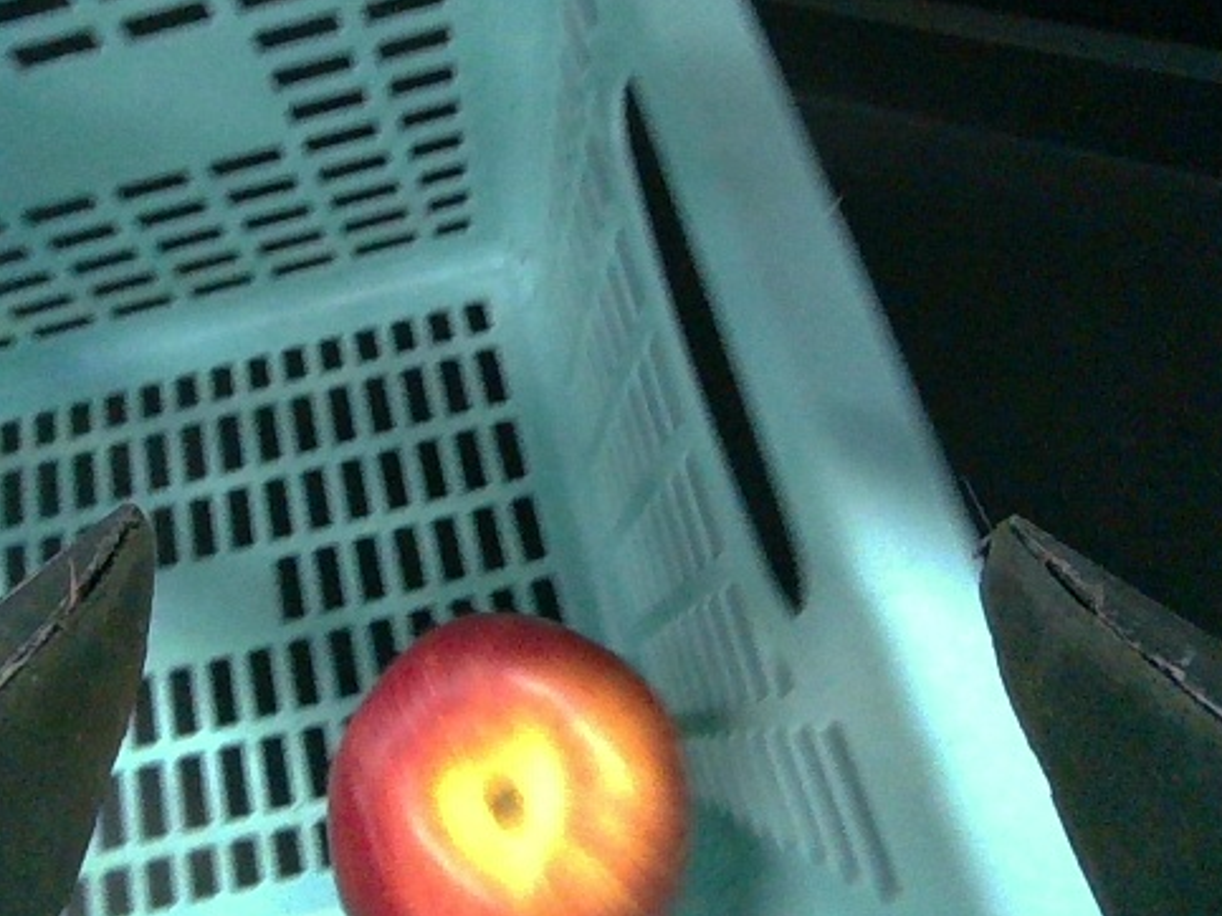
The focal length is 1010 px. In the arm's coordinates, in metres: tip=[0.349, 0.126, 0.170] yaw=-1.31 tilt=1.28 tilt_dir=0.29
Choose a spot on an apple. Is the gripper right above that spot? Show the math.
Apple: pixel (509, 780)
Going straight down, the gripper lands at: (573, 897)
Error right in the picture ≈ -0.012 m
Error up in the picture ≈ 0.021 m
Picture right, in the arm's axes = (cos(yaw), sin(yaw)) = (cos(-1.31), sin(-1.31)) = (0.258, -0.966)
Picture up, in the arm's axes = (-sin(yaw), cos(yaw)) = (0.966, 0.258)
Move = error right × picture right + error up × picture up = -0.012 × (0.258, -0.966) + 0.021 × (0.966, 0.258) = (0.017, 0.017) m
New position = tip + move = (0.349, 0.126) + (0.017, 0.017) = (0.366, 0.143) m
Distance to move = √(0.017² + 0.017²) = 0.024 m
Lined up (within 0.02 m)? 0.024 ≥ 0.02, so no
